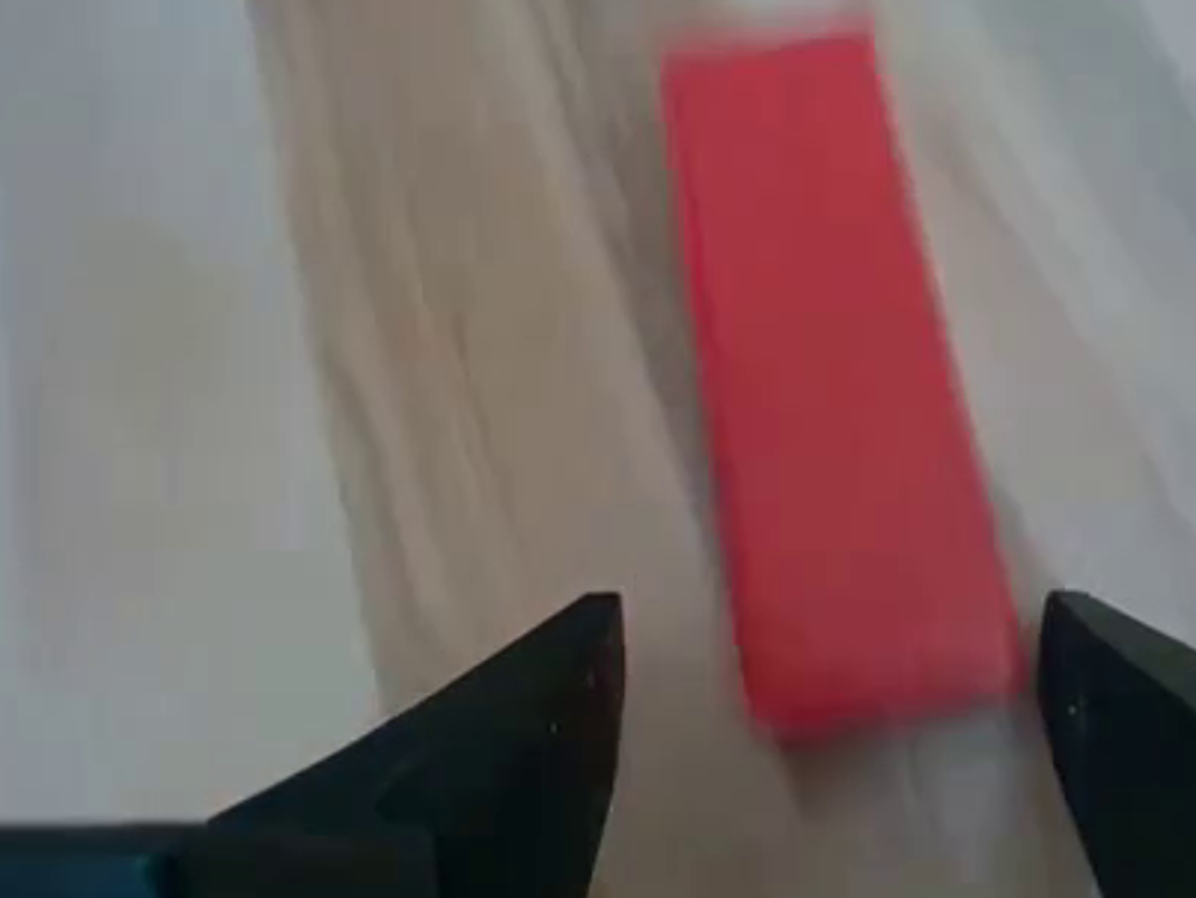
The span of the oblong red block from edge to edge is 3.1 centimetres.
